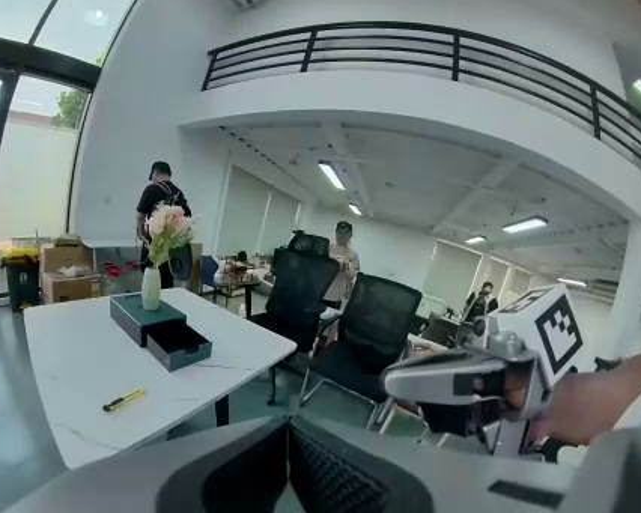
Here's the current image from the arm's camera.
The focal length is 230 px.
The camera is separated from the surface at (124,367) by 0.362 meters.
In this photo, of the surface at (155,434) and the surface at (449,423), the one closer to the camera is the surface at (449,423).
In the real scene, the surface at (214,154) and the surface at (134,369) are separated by 3.919 meters, point to point.
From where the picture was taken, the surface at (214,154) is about 3.489 meters away.
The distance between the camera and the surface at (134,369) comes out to 0.371 meters.
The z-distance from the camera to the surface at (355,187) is 4.918 meters.
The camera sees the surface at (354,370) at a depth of 1.272 meters.
